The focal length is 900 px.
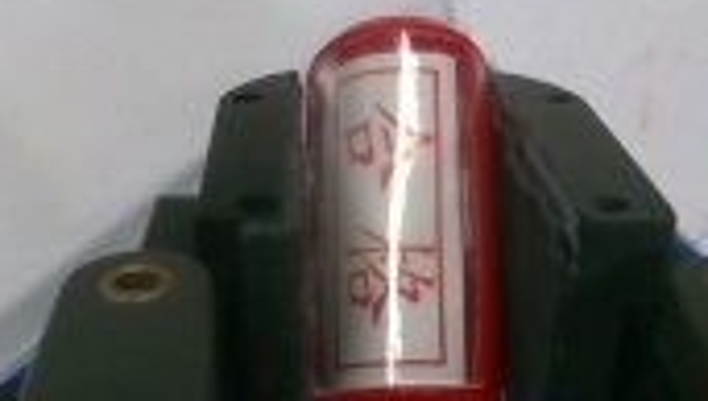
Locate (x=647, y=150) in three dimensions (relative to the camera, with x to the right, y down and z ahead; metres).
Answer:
(0.067, -0.011, 0.208)

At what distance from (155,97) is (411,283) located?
13.3cm

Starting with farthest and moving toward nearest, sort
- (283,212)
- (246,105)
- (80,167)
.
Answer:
(80,167) → (246,105) → (283,212)

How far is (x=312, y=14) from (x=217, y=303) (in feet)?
0.49

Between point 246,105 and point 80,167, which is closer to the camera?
point 246,105

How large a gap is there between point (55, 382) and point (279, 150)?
3.8 centimetres

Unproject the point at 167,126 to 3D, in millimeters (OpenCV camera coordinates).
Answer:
(-44, -17, 211)

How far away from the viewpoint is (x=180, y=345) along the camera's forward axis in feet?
0.23

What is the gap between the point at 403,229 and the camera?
9.9 centimetres

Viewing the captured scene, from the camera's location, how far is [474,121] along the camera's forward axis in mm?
105

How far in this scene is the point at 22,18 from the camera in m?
0.22

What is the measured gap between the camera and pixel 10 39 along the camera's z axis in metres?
0.22

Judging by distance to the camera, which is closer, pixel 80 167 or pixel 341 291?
pixel 341 291

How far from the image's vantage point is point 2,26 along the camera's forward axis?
22.2cm

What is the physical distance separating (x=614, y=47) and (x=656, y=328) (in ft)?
0.49

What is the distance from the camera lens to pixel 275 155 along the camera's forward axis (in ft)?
0.31

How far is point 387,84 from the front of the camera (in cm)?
10.3

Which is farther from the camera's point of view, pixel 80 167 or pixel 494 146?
pixel 80 167

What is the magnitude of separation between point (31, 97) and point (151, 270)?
0.489 feet

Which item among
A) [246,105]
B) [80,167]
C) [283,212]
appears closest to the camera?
[283,212]

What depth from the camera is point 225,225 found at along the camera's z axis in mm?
83

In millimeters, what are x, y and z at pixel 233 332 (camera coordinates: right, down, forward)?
(-12, 13, 86)
